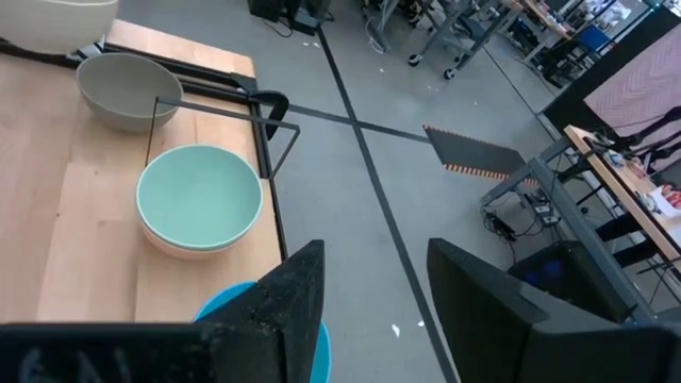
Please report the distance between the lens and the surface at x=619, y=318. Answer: Approximately 171.8 cm.
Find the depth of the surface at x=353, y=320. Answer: Approximately 158.1 cm.
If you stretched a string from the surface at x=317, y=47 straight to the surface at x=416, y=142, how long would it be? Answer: Approximately 117.9 cm.
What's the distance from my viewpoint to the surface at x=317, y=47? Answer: Approximately 295.0 cm.
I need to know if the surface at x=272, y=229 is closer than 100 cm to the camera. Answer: Yep.
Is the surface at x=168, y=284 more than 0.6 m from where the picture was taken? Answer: Nope.
